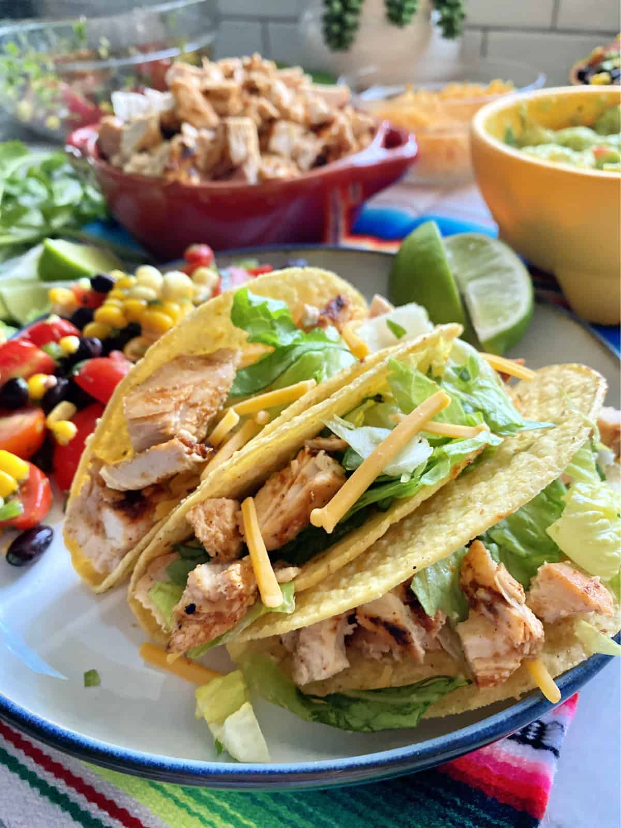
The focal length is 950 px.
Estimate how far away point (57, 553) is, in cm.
32.7
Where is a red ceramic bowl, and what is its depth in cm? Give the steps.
Location: (246, 202)
Opposite edges: (109, 207), (405, 169)
Size in the image = √((405 - 109)² + (207 - 169)²) = 298 px
Physical size ≈ 14.9 cm
Depth = focal length × physical size / size in the image = 950 × 14.9 / 298 = 47.5 cm
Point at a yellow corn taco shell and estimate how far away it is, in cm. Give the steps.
Location: (460, 501)
Opposite edges: (239, 640), (604, 384)
Size in the image = √((604 - 239)² + (640 - 384)²) = 446 px
Physical size ≈ 13.0 cm
Depth = focal length × physical size / size in the image = 950 × 13.0 / 446 = 27.7 cm
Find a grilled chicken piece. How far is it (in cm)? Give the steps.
Location: (495, 619)
Opposite edges: (478, 541), (505, 680)
Size in the image = √((505 - 478)² + (680 - 541)²) = 142 px
Physical size ≈ 3.9 cm
Depth = focal length × physical size / size in the image = 950 × 3.9 / 142 = 26.1 cm
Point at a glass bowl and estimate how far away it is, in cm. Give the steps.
Location: (440, 111)
Opposite edges: (357, 106), (544, 83)
Size in the image = √((544 - 357)² + (106 - 83)²) = 188 px
Physical size ≈ 11.8 cm
Depth = focal length × physical size / size in the image = 950 × 11.8 / 188 = 59.6 cm
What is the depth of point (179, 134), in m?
0.474
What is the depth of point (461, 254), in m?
0.431
